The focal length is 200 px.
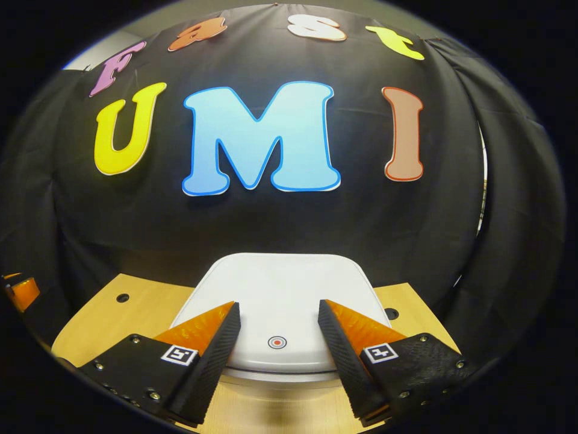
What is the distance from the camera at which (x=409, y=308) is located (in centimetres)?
42.6

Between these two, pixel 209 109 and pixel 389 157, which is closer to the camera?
pixel 209 109

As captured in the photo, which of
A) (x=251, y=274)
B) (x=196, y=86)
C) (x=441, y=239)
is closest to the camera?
(x=251, y=274)

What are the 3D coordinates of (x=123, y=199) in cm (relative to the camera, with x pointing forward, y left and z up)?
(41.1, 49.1, 6.4)

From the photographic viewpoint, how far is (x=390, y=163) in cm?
41.2

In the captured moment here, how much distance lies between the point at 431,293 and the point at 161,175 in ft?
3.117

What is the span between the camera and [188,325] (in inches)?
3.60

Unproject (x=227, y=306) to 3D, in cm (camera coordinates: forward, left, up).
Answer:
(12.9, 4.7, -7.9)

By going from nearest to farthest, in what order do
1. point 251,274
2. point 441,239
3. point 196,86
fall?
point 251,274 < point 196,86 < point 441,239

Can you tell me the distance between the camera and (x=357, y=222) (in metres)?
0.466

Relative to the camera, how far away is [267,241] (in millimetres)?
462

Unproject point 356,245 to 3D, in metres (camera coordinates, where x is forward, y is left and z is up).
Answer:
(0.491, -0.181, -0.084)

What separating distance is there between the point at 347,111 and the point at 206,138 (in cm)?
32.5

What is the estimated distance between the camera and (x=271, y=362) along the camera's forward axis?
95 millimetres

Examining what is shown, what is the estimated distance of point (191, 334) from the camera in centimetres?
8.1

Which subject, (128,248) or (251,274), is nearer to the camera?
(251,274)

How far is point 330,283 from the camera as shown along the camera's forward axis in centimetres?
20.6

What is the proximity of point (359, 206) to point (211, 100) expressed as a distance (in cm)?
45.5

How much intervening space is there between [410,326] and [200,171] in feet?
2.253

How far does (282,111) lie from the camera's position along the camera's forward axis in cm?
35.2

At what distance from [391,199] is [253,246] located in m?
0.380

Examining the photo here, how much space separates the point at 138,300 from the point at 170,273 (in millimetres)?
173

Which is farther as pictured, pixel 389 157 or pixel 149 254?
pixel 149 254
